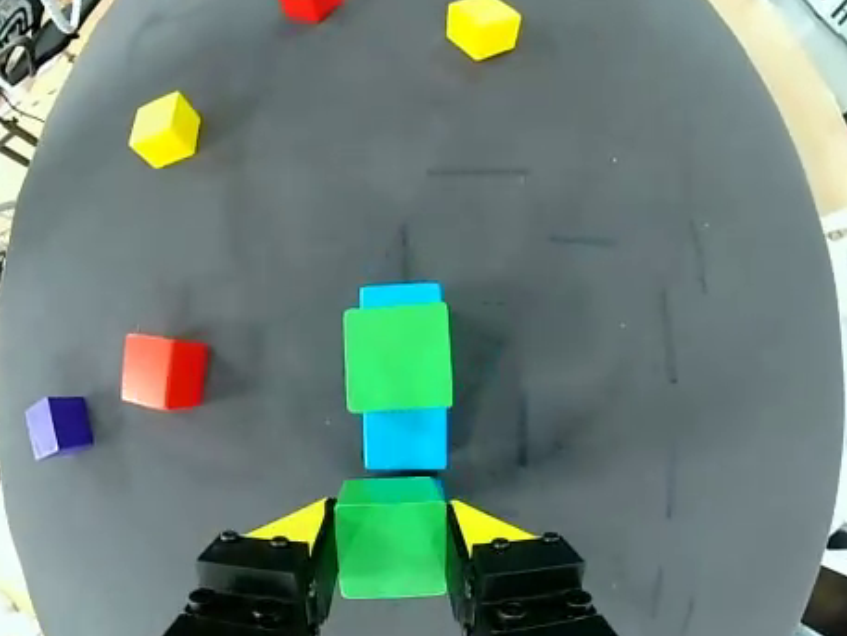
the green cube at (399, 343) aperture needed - 1.1 inches
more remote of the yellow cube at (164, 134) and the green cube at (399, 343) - the yellow cube
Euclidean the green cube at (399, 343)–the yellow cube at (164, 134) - 7.1 inches
